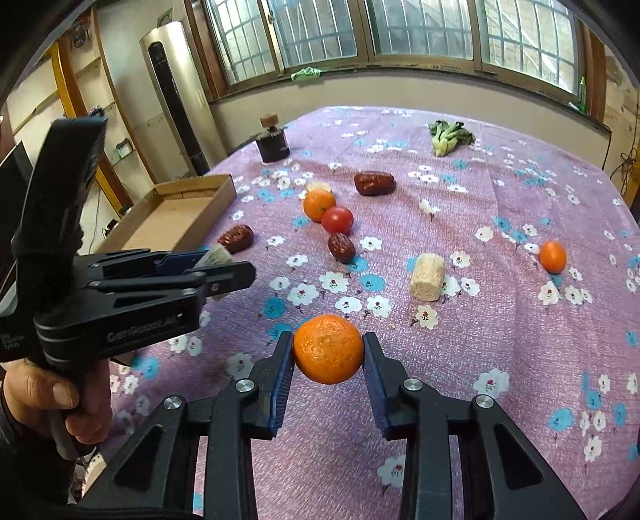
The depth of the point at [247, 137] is 1742 mm.
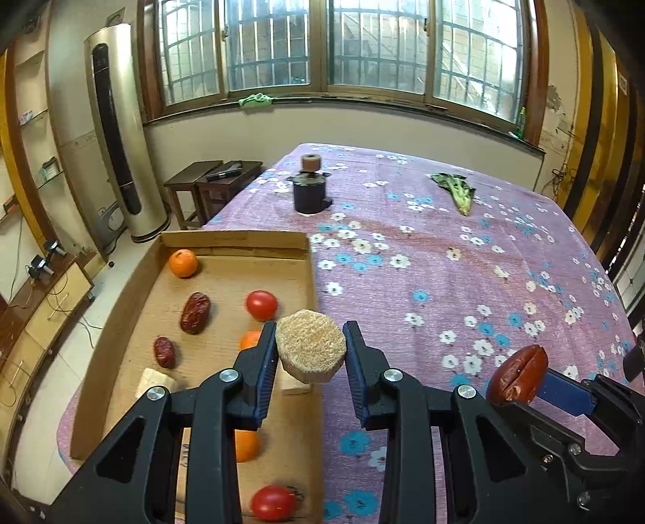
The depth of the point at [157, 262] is 284 mm.
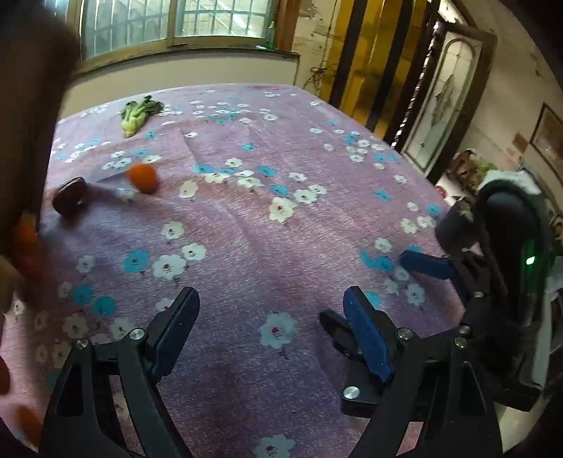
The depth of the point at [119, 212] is 161 mm.
